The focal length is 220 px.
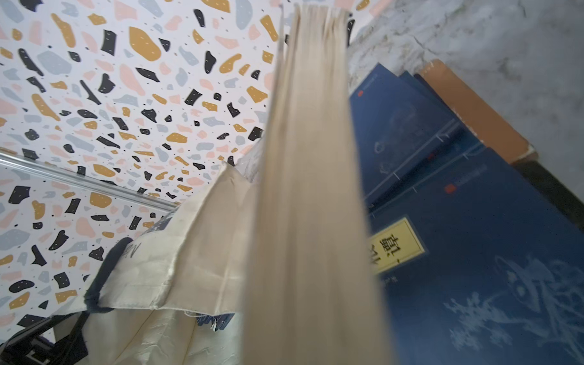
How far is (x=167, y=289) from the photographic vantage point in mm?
249

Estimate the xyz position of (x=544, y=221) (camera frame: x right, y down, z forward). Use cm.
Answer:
(14.9, 2.1, 12.8)

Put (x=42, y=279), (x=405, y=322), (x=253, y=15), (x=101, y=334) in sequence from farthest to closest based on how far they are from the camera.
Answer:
(x=42, y=279) > (x=253, y=15) > (x=101, y=334) > (x=405, y=322)

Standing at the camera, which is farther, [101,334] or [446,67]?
[101,334]

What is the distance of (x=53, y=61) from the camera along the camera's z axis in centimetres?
48.0

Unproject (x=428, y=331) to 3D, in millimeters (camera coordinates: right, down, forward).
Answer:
(97, 99, 155)

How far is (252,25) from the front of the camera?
17.58 inches

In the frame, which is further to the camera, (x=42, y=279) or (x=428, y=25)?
(x=42, y=279)

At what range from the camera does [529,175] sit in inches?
6.48

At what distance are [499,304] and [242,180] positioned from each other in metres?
0.376

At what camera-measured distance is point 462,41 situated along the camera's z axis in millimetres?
258

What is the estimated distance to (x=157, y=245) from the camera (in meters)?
0.297

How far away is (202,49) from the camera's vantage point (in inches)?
18.86

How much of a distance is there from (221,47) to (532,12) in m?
0.491

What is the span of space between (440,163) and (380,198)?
0.062 meters

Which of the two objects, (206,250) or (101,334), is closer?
(206,250)

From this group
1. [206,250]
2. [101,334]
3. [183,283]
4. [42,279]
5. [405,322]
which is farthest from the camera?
[42,279]

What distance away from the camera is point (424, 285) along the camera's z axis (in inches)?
6.53

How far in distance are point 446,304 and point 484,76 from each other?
22.1 cm

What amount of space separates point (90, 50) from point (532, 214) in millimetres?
735

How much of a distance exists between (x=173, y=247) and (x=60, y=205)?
0.740 m

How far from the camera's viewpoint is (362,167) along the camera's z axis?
25.5 centimetres

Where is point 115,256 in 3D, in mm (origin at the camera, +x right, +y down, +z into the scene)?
(-244, 95, 301)
